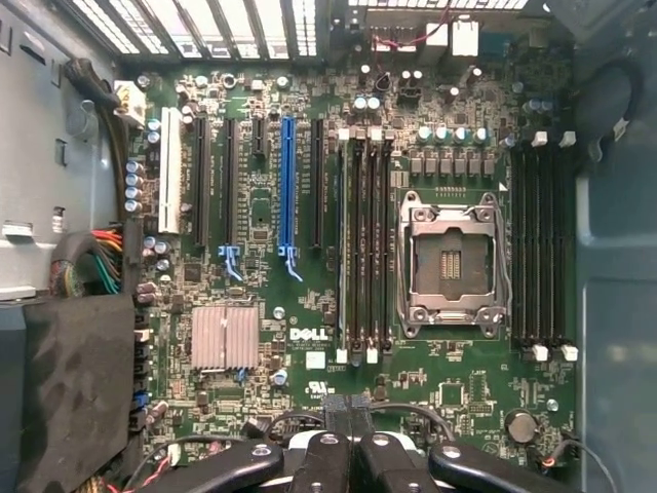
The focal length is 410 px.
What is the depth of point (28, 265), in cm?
20.2
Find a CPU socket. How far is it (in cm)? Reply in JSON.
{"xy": [453, 276], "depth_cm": 28.6}
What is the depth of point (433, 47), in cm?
26.8
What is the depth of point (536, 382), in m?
0.286
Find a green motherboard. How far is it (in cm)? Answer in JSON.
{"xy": [318, 293], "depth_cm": 28.6}
